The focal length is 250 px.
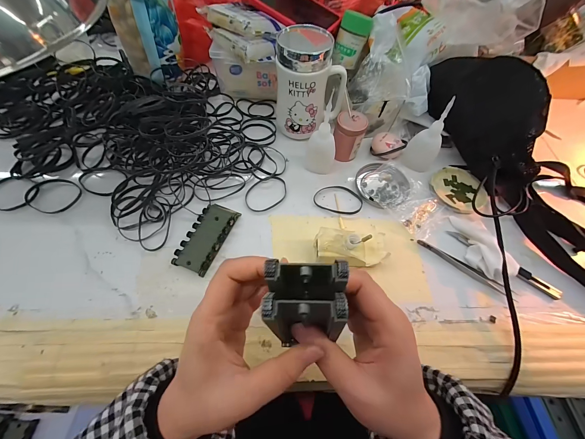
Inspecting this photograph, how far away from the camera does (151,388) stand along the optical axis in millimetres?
187

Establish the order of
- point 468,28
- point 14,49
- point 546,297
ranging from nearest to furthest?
point 14,49, point 546,297, point 468,28

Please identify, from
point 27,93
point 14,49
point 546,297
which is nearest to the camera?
point 14,49

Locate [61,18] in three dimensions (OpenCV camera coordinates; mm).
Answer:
(-229, -200, 246)

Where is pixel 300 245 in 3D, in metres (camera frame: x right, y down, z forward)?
(0.010, 0.034, 0.327)

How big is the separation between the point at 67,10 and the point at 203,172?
20.5cm

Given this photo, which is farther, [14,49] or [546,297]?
[546,297]

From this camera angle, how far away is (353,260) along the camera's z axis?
11.31 inches

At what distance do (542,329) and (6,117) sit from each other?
81.3 cm

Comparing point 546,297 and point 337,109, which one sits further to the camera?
point 337,109

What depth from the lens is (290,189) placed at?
0.37 m

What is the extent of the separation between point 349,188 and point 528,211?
0.795ft

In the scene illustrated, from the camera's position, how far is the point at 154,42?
39.7cm

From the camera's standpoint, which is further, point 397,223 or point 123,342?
point 397,223

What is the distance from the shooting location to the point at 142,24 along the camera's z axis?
0.38 m

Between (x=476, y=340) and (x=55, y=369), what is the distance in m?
0.44

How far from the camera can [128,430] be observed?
0.521ft

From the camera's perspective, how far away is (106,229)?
323 millimetres

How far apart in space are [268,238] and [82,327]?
0.23 m

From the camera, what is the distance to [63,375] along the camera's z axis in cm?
24.0

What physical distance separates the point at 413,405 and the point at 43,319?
1.212ft

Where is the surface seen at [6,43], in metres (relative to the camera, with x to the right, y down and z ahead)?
(-0.264, -0.162, 0.228)

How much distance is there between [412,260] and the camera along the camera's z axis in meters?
0.32
